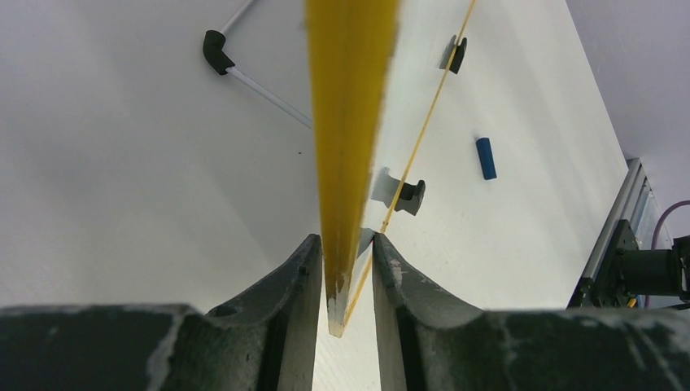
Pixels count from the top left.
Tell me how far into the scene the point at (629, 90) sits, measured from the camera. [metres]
Maybe 0.644m.
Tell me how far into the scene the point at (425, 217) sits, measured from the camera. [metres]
Maybe 0.289m.
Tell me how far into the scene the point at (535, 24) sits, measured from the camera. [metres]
Maybe 0.493m.
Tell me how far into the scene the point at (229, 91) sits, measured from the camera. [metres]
Maybe 0.206m.
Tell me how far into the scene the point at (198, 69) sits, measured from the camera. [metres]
Maybe 0.197m.
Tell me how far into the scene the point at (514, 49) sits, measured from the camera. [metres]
Maybe 0.439m.
